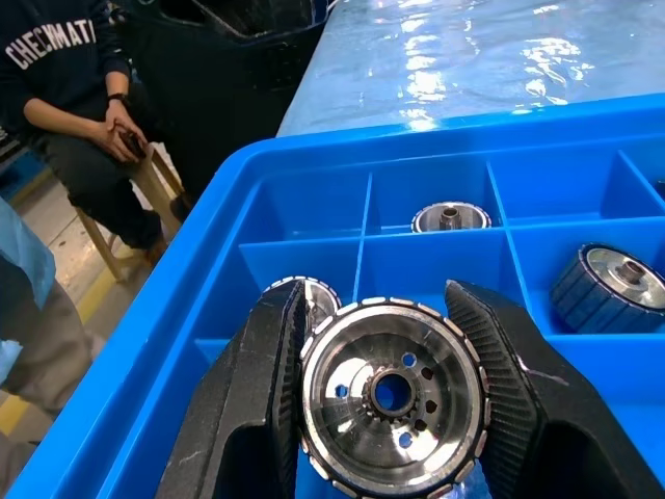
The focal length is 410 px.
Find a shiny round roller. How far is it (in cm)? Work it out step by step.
Position in the image: (391, 397)
Edge pixels: (303, 398), (487, 396)
Size in the image = √((487 − 303)² + (398 − 396)²) = 184 px
Real size ≈ 3.4 cm
Distance = focal length × real size / size in the image = 410 × 3.4 / 184 = 7.6 cm
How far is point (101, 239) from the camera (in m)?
1.230
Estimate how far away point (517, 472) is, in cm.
6.5
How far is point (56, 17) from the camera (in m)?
0.925
